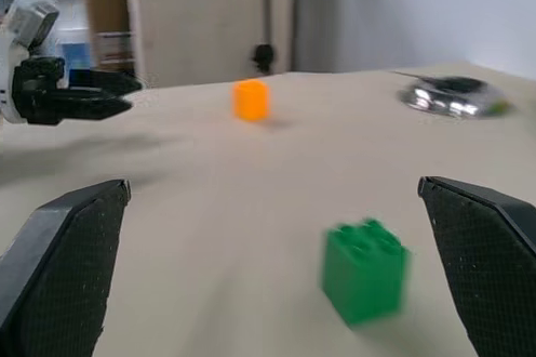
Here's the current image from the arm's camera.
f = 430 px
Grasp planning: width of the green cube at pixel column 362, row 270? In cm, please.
4.7
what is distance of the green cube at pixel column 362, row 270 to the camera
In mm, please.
213
